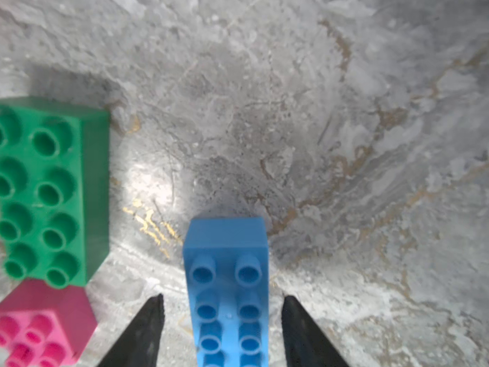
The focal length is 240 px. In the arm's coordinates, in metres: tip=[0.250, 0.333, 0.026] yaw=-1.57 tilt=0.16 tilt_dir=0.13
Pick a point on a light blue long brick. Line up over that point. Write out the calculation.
Light blue long brick: at (227, 320)
Where the gripper would land: (225, 311)
Offset right in the picture: about 0.001 m
Offset up in the picture: about 0.000 m
Picture right, in the arm's axes = (cos(yaw), sin(yaw)) = (cos(-1.57), sin(-1.57)) = (0.001, -1.000)
Picture up, in the arm's axes = (-sin(yaw), cos(yaw)) = (1.000, 0.001)
Move = offset right * picture right + offset up * picture up = 0.001 * (0.001, -1.000) + 0.000 * (1.000, 0.001) = (0.000, -0.001) m
Goal = tip + move = (0.250, 0.333) + (0.000, -0.001) = (0.250, 0.332) m
Length of the move = sqrt(0.000^2 + (-0.001)^2) = 0.001 m
Lined up already (within 0.02 m)? 0.001 < 0.02, so yes
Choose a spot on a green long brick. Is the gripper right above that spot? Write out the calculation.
Green long brick: at (42, 189)
Where the gripper would land: (225, 311)
Offset right in the picture: about -0.061 m
Offset up in the picture: about 0.049 m
Picture right, in the arm's axes = (cos(yaw), sin(yaw)) = (cos(-1.57), sin(-1.57)) = (0.001, -1.000)
Picture up, in the arm's axes = (-sin(yaw), cos(yaw)) = (1.000, 0.001)
Move = offset right * picture right + offset up * picture up = -0.061 * (0.001, -1.000) + 0.049 * (1.000, 0.001) = (0.049, 0.061) m
Goal = tip + move = (0.250, 0.333) + (0.049, 0.061) = (0.299, 0.394) m
Length of the move = sqrt(0.049^2 + 0.061^2) = 0.078 m
Lined up (within 0.02 m)? 0.078 >= 0.02, so no
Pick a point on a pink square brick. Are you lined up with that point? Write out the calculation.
Pink square brick: at (42, 324)
Where the gripper would land: (225, 311)
Offset right in the picture: about -0.078 m
Offset up in the picture: about -0.011 m
Picture right, in the arm's axes = (cos(yaw), sin(yaw)) = (cos(-1.57), sin(-1.57)) = (0.001, -1.000)
Picture up, in the arm's axes = (-sin(yaw), cos(yaw)) = (1.000, 0.001)
Move = offset right * picture right + offset up * picture up = -0.078 * (0.001, -1.000) + (-0.011) * (1.000, 0.001) = (-0.011, 0.078) m
Goal = tip + move = (0.250, 0.333) + (-0.011, 0.078) = (0.239, 0.411) m
Length of the move = sqrt((-0.011)^2 + 0.078^2) = 0.079 m
Lined up (within 0.02 m)? 0.079 >= 0.02, so no
